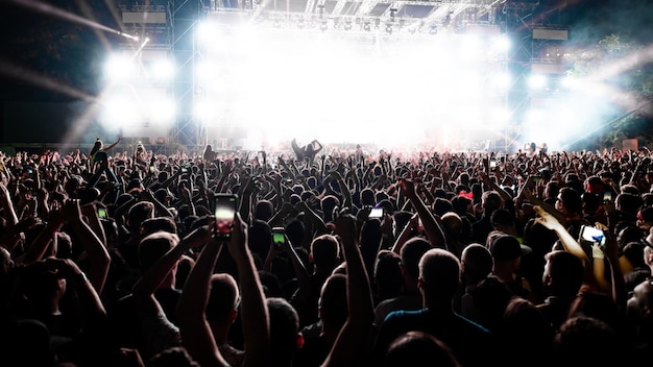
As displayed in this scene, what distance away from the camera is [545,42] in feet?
117

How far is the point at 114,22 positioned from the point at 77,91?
5113 millimetres

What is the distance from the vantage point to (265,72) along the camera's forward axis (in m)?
32.6

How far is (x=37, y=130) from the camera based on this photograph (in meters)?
31.6

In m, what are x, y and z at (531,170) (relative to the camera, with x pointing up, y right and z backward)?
(0.30, 4.78, -12.43)

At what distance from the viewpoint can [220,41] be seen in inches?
1198

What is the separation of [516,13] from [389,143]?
443 inches

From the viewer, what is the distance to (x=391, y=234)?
6105 millimetres

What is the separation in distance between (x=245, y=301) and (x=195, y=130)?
2634cm

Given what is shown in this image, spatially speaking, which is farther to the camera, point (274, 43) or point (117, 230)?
point (274, 43)

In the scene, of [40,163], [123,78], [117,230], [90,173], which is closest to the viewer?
[117,230]

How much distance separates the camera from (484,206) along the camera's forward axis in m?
6.29

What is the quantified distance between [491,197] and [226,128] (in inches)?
1153

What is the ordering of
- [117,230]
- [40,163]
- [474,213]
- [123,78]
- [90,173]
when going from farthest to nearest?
[123,78], [40,163], [90,173], [474,213], [117,230]

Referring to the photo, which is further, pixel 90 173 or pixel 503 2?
pixel 503 2

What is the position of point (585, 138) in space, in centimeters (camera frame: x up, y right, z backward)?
(304, 1737, -3575)

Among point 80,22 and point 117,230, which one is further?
point 80,22

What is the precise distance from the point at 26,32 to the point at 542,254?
3668 cm

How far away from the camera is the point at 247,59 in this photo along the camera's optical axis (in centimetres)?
3181

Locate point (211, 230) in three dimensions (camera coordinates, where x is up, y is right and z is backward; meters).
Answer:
(-0.21, -0.52, -2.39)

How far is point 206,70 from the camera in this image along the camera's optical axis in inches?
1199

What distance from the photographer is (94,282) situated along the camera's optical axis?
3352mm

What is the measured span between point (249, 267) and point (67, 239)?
2734mm
